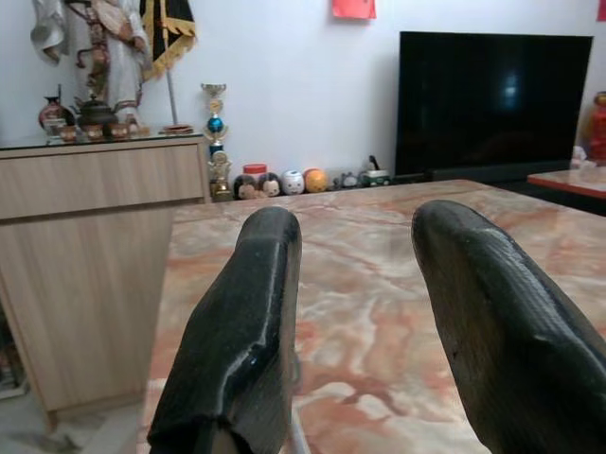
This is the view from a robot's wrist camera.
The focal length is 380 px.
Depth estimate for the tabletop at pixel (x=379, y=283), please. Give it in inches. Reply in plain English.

Looks like 20.3 inches.

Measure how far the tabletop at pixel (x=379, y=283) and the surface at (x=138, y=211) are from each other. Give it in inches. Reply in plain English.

Roughly 28.9 inches in a straight line.

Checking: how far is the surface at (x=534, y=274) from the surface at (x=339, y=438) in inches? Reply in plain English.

Close to 10.5 inches.

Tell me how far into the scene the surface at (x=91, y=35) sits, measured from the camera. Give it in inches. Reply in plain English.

Roughly 43.4 inches.

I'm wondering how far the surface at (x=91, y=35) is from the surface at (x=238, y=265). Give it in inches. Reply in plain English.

The distance is about 51.7 inches.

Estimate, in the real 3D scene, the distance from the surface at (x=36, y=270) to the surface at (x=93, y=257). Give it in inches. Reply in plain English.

About 5.4 inches apart.

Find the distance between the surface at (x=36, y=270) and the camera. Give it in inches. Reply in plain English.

38.4 inches or so.

